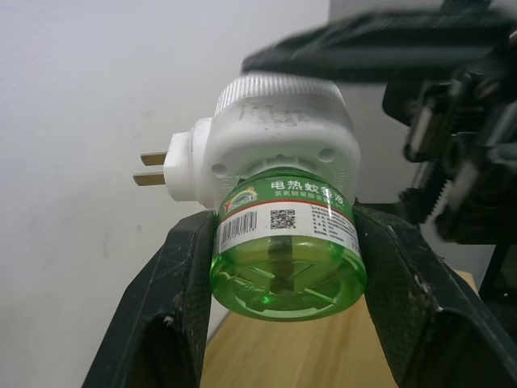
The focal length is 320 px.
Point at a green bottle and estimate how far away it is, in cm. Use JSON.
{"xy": [287, 263], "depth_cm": 7.2}
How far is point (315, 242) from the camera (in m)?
0.073
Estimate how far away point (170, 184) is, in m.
0.113
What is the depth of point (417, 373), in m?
0.063
